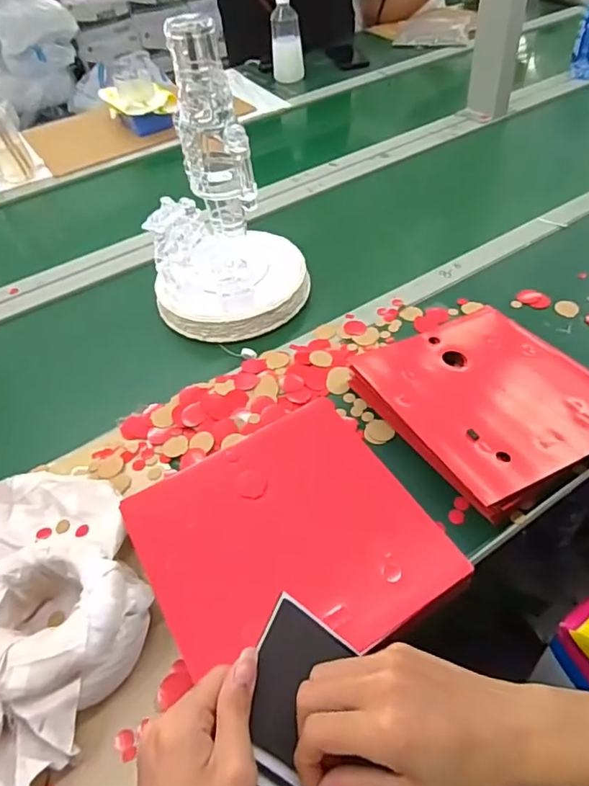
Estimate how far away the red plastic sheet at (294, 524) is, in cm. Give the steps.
Edges: (181, 658), (440, 525)
Actual size ≈ 24.8 cm
Size in the image = √((440 - 181)² + (658 - 525)²) = 291 px
Focal length ≈ 530 px
Distance = focal length × actual size / size in the image = 530 × 24.8 / 291 = 45.2 cm
